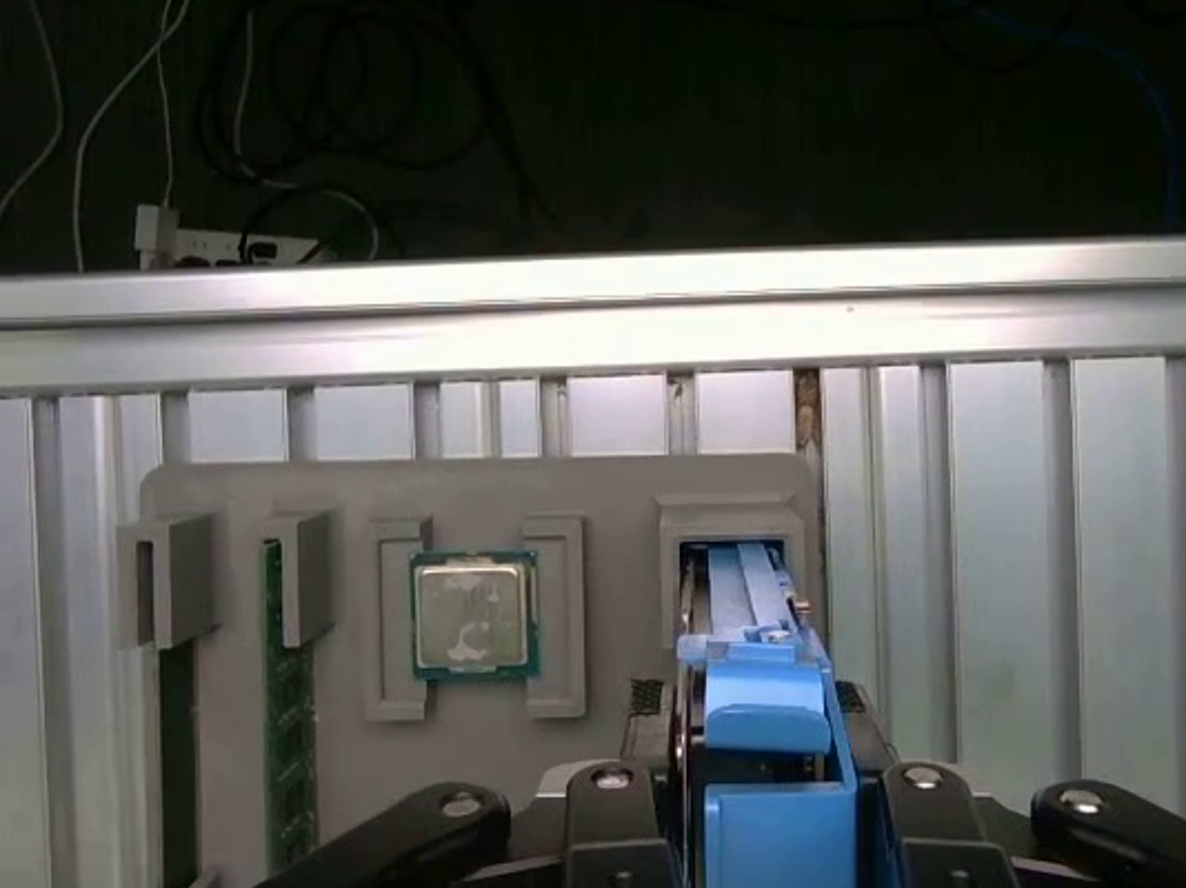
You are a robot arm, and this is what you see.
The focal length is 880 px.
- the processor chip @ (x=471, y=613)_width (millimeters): 36
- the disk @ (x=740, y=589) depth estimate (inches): 8
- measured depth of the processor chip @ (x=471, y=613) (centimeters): 25
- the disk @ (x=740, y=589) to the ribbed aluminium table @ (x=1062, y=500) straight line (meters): 0.14
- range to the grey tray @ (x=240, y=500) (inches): 10
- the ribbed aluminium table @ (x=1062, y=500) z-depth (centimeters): 28
